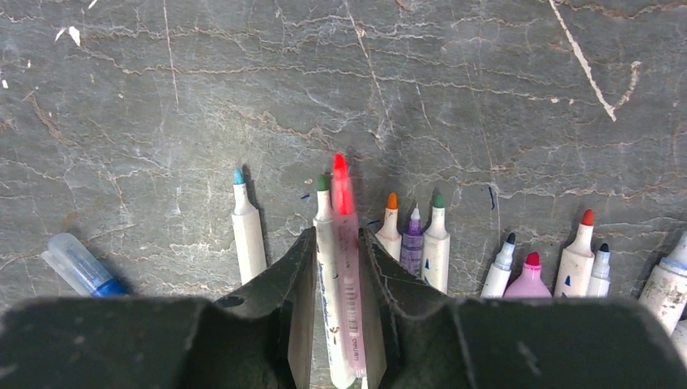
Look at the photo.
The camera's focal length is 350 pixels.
(1) What's the horizontal offset of the blue pen at x=67, y=257 from the tool tip in this view?
Solution: left 12.9 centimeters
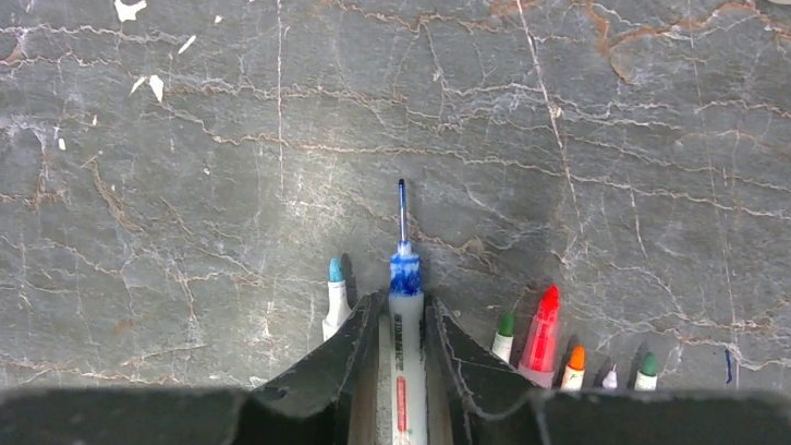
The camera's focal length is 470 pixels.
(2) What's the horizontal offset of the red pen at x=537, y=361 from the tool tip in this view?
Solution: right 4.1 centimeters
